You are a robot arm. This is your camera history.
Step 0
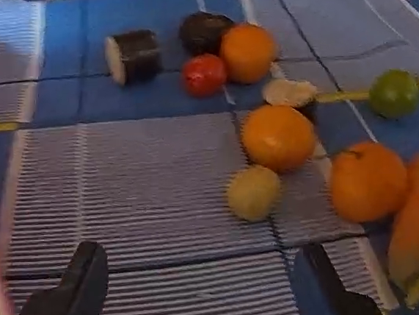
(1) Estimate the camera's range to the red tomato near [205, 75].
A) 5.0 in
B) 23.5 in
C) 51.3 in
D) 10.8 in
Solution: D) 10.8 in
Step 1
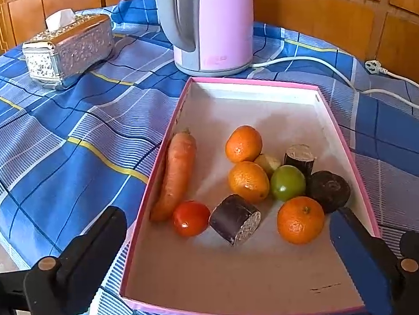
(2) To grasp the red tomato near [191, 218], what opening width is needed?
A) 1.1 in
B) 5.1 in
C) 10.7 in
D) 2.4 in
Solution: A) 1.1 in
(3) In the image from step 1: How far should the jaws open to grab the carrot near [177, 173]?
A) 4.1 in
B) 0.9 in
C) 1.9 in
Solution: B) 0.9 in
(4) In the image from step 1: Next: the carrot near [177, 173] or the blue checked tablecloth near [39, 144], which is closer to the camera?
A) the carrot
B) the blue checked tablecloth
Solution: A) the carrot
